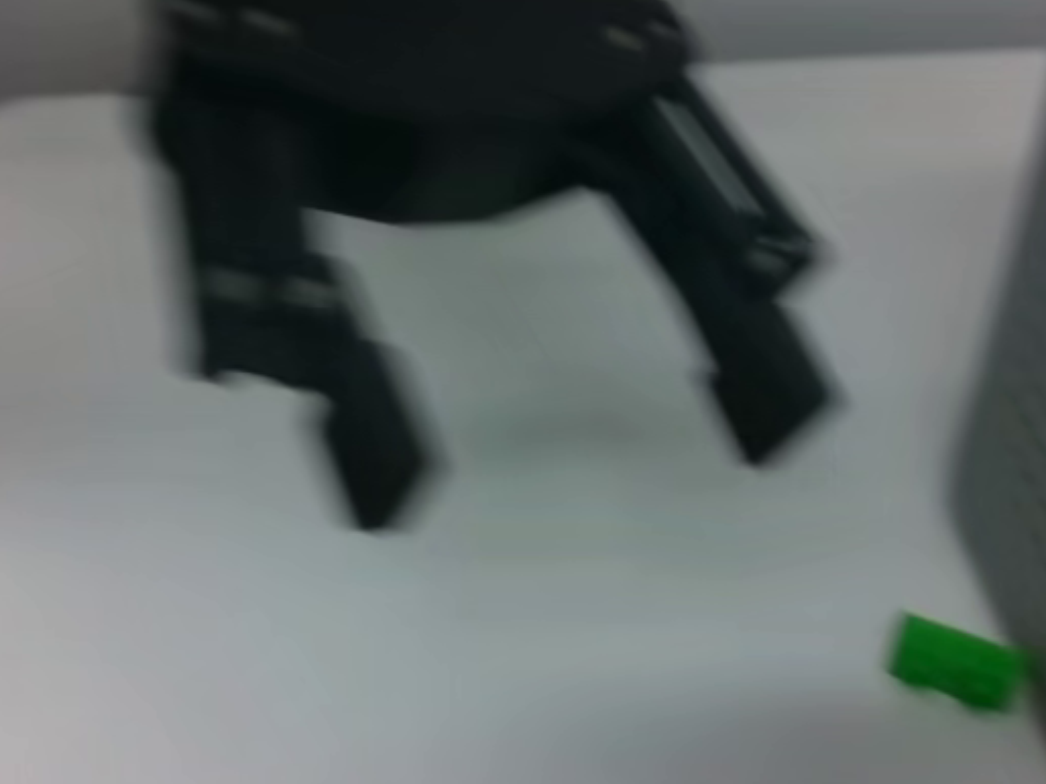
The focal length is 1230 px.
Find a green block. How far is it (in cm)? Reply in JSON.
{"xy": [955, 660], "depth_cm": 31.0}
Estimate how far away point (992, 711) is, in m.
0.314
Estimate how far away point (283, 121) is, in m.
0.204
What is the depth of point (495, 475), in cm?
37.7
